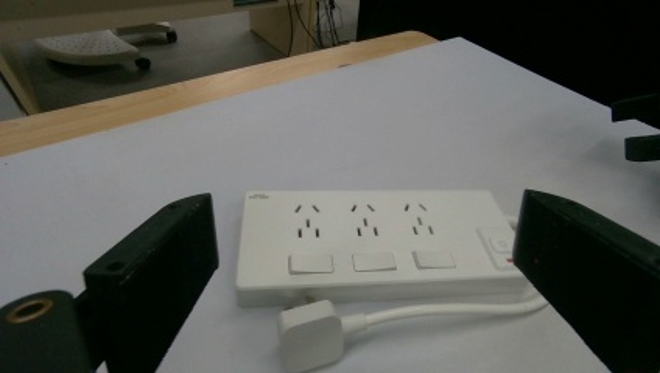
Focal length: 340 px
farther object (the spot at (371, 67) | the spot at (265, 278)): spot at (371, 67)
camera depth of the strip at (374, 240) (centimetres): 24.8
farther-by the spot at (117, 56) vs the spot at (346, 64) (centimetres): 98.6
